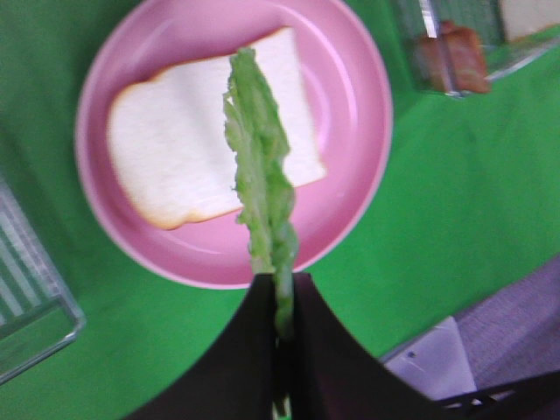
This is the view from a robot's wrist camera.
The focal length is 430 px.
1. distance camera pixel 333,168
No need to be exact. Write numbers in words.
Thirteen inches
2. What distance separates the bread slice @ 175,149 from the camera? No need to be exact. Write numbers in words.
Eleven inches
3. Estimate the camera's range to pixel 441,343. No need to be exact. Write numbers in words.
Twenty-six inches
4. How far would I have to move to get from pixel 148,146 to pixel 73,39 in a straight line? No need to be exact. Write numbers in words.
Three inches
